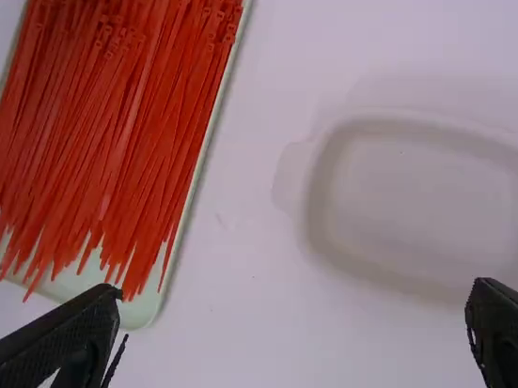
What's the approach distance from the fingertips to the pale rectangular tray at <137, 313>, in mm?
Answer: I'd say 190 millimetres.
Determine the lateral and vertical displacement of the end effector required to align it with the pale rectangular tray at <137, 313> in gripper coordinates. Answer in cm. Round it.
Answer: You'd move 15 centimetres left and 21 centimetres down.
